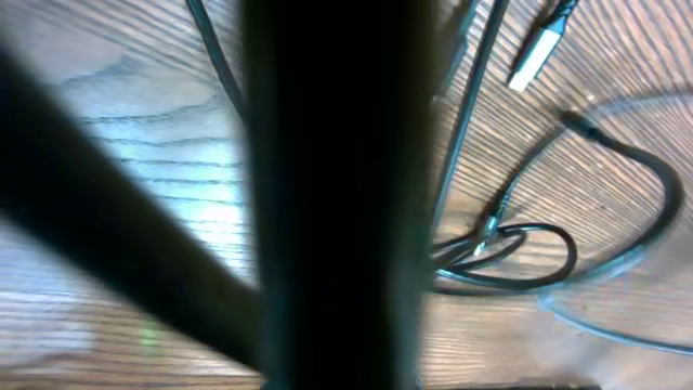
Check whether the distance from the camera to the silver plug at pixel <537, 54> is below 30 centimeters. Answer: yes
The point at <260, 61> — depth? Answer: about 12.7 centimeters
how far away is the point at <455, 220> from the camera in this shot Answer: about 21.5 centimeters
